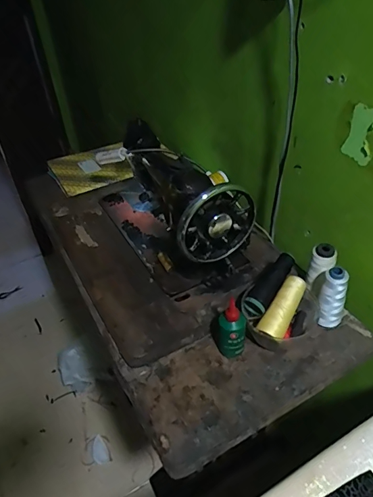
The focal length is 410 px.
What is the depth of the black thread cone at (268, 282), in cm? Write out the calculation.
Edge pixels: (287, 253), (247, 317)
True size ≈ 12.6 cm
Size in the image = √((287 - 247)² + (317 - 253)²) = 75 px
Distance = focal length · true size / size in the image = 410 · 12.6 / 75 = 68.9 cm
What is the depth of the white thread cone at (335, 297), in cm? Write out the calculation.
Edge pixels: (336, 266), (328, 328)
True size ≈ 10.2 cm
Size in the image = √((336 - 328)² + (328 - 266)²) = 63 px
Distance = focal length · true size / size in the image = 410 · 10.2 / 63 = 66.4 cm
